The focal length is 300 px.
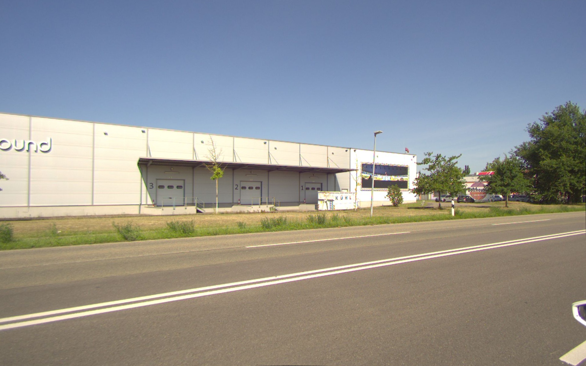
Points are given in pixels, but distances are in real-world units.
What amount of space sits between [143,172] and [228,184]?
32.2 feet

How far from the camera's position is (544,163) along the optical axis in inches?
1987

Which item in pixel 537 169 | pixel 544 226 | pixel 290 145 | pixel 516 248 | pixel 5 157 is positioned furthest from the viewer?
pixel 537 169

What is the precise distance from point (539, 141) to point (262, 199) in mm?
47780

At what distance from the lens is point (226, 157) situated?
1509 inches

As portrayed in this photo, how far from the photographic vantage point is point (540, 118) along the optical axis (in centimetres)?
5169

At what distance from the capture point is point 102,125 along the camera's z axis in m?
31.5

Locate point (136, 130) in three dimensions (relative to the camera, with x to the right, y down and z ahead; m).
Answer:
(-17.43, -5.73, 33.10)

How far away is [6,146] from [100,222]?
76.7ft

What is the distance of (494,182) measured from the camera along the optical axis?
3849 cm

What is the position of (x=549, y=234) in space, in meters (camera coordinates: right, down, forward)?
(8.28, 1.53, 9.78)

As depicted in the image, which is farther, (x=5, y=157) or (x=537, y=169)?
(x=537, y=169)

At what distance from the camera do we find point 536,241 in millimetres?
8482

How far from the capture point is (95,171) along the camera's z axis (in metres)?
31.1

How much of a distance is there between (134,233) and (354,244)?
6904mm

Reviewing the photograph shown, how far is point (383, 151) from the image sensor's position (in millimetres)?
52552

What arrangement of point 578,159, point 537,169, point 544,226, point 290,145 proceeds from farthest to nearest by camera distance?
point 537,169
point 578,159
point 290,145
point 544,226

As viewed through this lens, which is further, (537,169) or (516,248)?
(537,169)

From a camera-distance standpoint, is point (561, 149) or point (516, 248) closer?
point (516, 248)

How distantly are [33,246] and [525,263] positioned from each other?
11866 mm

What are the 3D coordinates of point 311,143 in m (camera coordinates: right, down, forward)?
(2.46, -5.96, 45.09)

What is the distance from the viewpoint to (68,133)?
30035 mm

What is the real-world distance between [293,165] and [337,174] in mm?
11959
